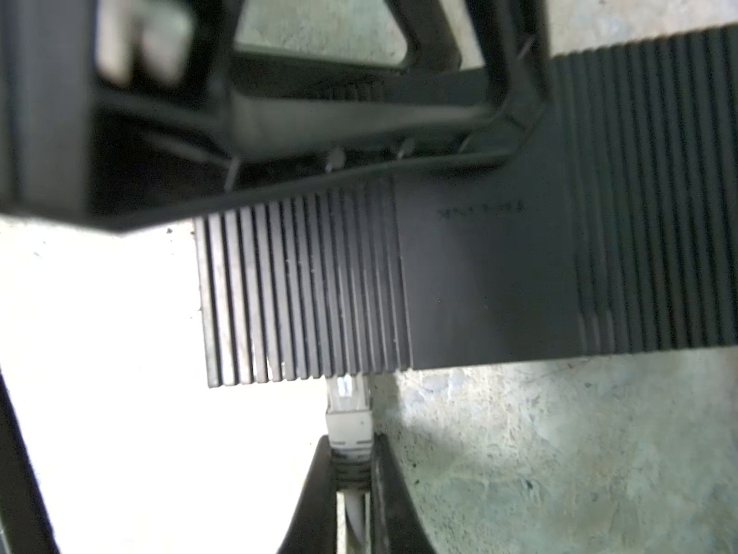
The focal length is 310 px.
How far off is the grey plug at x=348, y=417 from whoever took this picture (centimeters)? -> 8.6
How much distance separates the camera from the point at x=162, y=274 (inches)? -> 4.1
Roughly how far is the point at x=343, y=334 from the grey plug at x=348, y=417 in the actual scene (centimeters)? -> 2.4
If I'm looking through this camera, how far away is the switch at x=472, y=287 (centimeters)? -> 7.7
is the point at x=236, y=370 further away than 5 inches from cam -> nope
